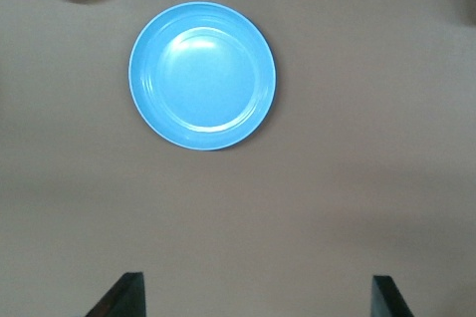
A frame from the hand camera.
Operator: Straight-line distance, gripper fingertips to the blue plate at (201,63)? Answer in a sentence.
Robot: It's 425 mm.
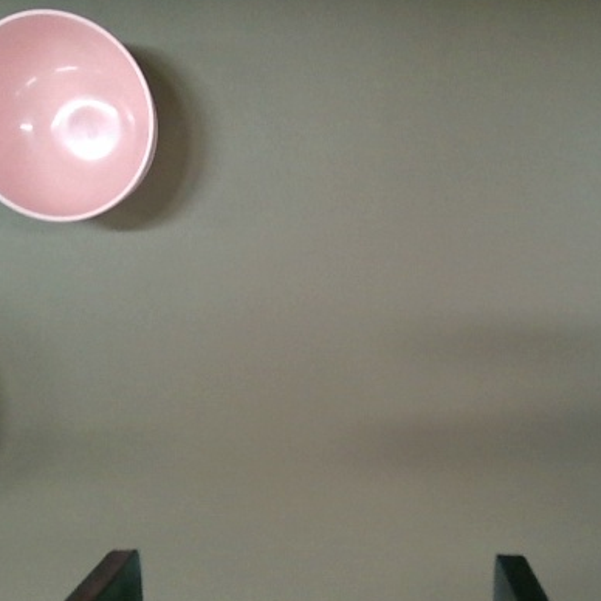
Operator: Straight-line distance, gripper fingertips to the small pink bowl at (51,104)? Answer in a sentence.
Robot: It's 425 mm.
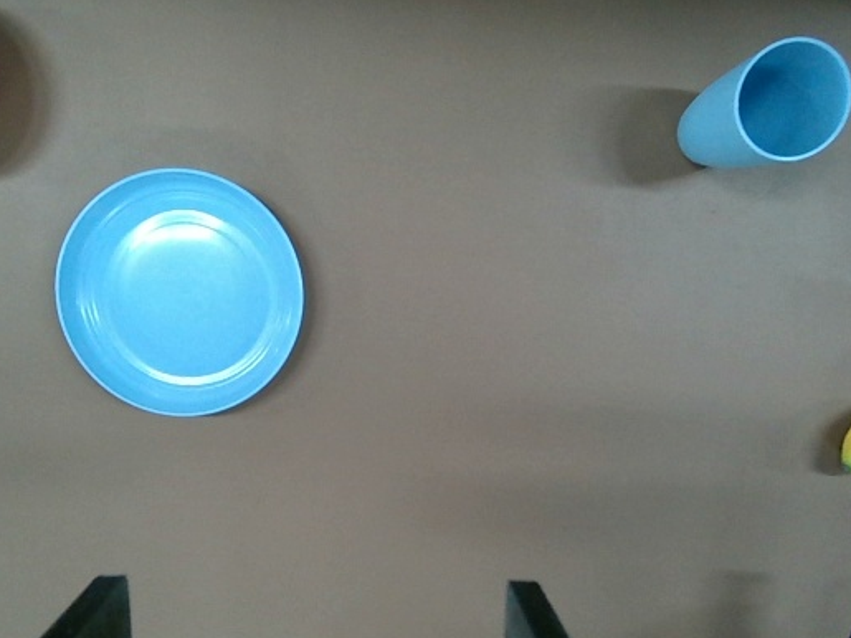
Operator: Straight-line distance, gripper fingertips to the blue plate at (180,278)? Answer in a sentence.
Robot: It's 413 mm.
